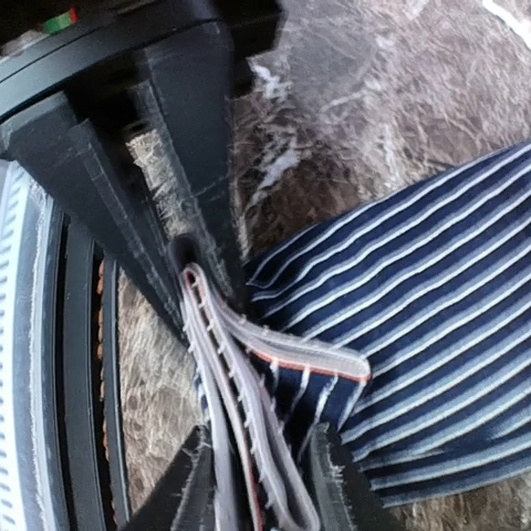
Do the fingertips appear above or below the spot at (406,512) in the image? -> above
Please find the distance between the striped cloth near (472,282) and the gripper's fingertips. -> 0.075 m
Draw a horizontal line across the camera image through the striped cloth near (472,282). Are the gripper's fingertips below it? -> yes
